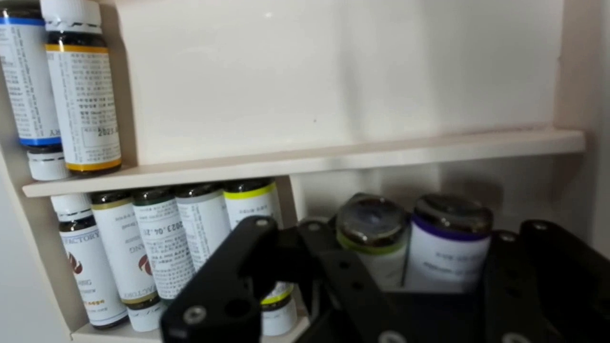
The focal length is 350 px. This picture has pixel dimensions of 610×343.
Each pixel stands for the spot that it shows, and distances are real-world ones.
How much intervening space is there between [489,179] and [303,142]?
0.271 ft

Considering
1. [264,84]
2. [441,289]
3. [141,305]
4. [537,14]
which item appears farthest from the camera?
[141,305]

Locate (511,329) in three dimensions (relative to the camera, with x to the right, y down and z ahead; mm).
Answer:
(42, 32, 72)

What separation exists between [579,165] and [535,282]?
0.175 feet

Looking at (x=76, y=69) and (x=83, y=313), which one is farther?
(x=83, y=313)

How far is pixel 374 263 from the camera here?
4.40 inches

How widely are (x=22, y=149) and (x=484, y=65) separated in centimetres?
22.7

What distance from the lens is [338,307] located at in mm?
83

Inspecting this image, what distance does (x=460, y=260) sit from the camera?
0.344 feet

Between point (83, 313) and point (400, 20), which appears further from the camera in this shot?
point (83, 313)

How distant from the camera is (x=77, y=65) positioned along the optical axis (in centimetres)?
16.5

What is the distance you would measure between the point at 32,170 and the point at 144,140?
58 mm

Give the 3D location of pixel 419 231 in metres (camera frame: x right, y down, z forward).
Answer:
(0.036, 0.019, 0.113)

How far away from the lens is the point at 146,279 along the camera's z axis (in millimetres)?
187

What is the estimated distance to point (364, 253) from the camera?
11.1cm

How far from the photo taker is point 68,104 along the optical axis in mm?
167

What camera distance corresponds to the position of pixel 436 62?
0.144m

